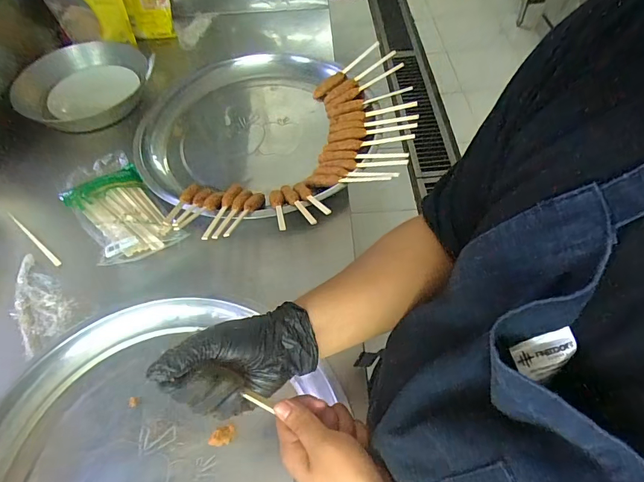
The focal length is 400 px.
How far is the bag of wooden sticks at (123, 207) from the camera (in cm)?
71.1
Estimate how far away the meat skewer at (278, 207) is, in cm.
66.2
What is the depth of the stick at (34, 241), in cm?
70.2
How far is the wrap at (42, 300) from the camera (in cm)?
62.9
